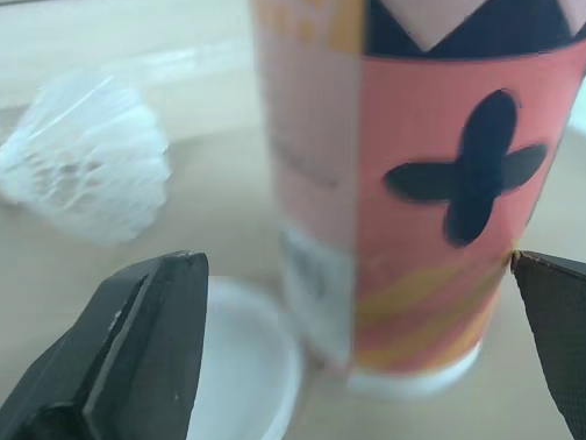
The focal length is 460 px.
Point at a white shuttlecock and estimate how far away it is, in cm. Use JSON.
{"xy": [84, 162], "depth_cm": 16.7}
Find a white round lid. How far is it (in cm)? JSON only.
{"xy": [251, 360], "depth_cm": 12.7}
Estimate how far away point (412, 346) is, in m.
0.11
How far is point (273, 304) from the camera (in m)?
0.14
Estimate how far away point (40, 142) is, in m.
0.16
